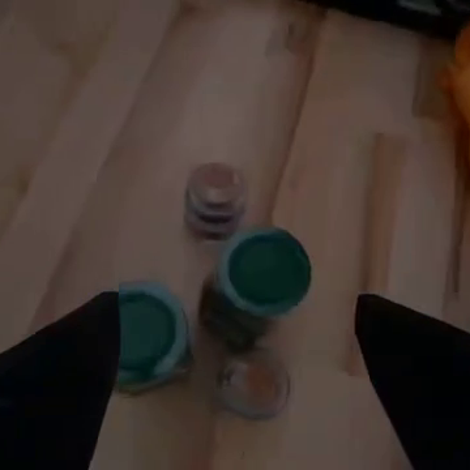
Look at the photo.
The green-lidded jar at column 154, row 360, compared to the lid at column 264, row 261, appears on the left side in the image.
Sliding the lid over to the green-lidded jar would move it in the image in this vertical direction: down.
